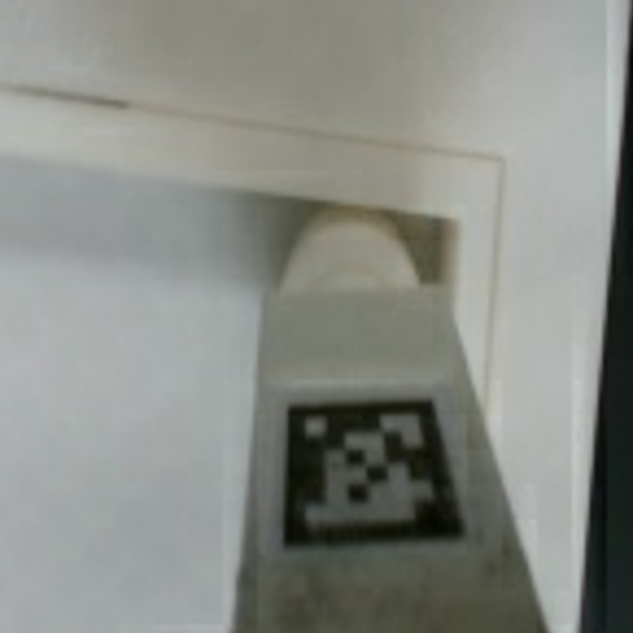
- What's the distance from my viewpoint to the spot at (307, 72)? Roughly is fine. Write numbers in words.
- twelve centimetres
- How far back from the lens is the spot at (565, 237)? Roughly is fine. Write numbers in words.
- thirteen centimetres
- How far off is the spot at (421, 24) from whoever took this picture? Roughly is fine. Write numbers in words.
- twelve centimetres
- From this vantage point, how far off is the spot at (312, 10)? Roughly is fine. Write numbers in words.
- twelve centimetres
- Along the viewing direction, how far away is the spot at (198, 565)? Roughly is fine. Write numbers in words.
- sixteen centimetres
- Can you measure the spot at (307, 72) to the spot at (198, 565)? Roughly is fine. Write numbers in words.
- seven centimetres
